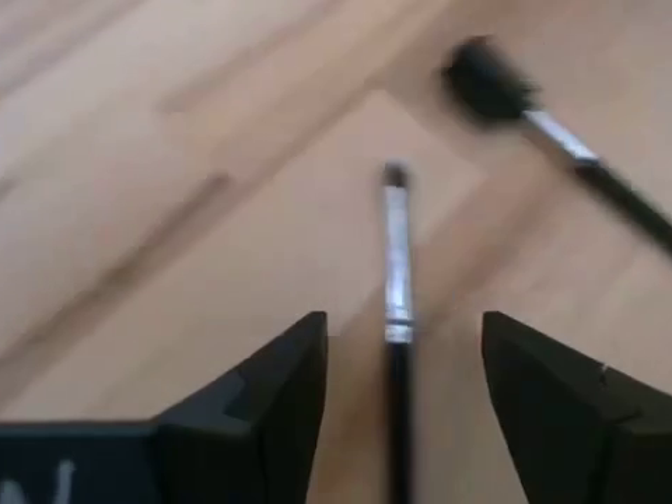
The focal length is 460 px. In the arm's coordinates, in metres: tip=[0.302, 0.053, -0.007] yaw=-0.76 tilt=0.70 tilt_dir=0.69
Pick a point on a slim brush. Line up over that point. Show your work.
Slim brush: pixel (398, 300)
Going straight down, the gripper lands at: (405, 337)
Error right in the image ≈ -0.002 m
Error up in the image ≈ 0.009 m
Image right, in the arm's axes = (cos(yaw), sin(yaw)) = (cos(-0.76), sin(-0.76)) = (0.725, -0.689)
Image up, in the arm's axes = (-sin(yaw), cos(yaw)) = (0.689, 0.725)
Move = error right · image right + error up · image up = -0.002 · (0.725, -0.689) + 0.009 · (0.689, 0.725) = (0.005, 0.008) m
Goal = tip + move = (0.302, 0.053) + (0.005, 0.008) = (0.307, 0.061) m
Distance to move = √(0.005² + 0.008²) = 0.009 m
Lined up before moving (within 0.02 m)? 0.009 < 0.02, so yes
